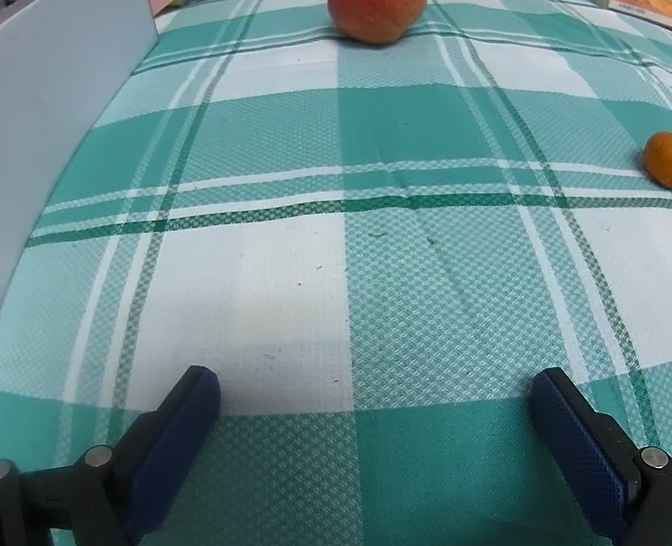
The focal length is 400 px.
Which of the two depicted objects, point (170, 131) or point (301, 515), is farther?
point (170, 131)

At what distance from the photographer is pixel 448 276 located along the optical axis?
134 millimetres

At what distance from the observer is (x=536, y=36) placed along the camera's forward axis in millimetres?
261

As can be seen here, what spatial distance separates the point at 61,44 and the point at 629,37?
0.500 meters

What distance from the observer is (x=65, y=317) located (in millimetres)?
137

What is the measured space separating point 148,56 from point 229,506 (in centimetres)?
34.1

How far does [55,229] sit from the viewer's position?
0.168 meters

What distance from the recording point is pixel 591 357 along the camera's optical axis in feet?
0.361

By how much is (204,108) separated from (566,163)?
0.200 meters

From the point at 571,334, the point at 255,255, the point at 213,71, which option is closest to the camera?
the point at 571,334

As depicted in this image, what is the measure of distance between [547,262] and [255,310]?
0.347 feet

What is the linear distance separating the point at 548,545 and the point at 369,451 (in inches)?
2.32

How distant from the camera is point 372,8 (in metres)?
0.214

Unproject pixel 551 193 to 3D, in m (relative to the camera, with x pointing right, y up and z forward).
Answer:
(0.093, 0.034, 0.154)

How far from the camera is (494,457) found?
0.097 meters

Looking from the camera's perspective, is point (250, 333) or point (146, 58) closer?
point (250, 333)

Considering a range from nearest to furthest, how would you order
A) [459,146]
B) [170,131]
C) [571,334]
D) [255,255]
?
[571,334] < [255,255] < [459,146] < [170,131]

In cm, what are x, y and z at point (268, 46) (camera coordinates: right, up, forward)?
(-5.4, 16.7, 26.1)

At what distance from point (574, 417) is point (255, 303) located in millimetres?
103

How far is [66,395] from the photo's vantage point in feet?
0.386

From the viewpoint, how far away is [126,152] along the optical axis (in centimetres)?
19.7

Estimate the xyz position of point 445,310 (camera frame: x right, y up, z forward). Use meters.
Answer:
(0.035, -0.012, 0.126)

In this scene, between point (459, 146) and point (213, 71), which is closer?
point (459, 146)
